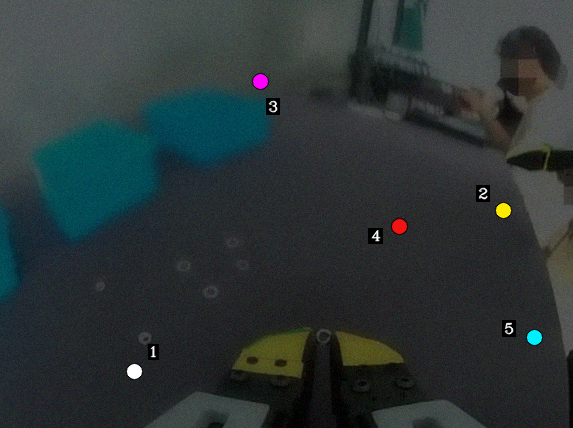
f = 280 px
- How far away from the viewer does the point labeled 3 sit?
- 79.2 centimetres.
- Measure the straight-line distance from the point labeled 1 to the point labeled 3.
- My estimate is 84.0 centimetres.
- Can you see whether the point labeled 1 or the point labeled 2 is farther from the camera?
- The point labeled 2 is the more distant one.
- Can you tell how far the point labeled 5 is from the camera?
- Maybe 12.3 centimetres.
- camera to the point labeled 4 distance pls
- That's 23.0 centimetres.
